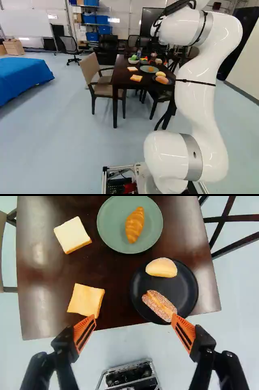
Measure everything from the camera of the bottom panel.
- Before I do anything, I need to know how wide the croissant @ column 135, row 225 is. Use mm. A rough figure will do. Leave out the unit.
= 67
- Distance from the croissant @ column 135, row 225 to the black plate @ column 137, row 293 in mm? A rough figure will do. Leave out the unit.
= 245
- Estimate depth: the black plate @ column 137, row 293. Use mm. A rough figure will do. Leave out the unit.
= 374
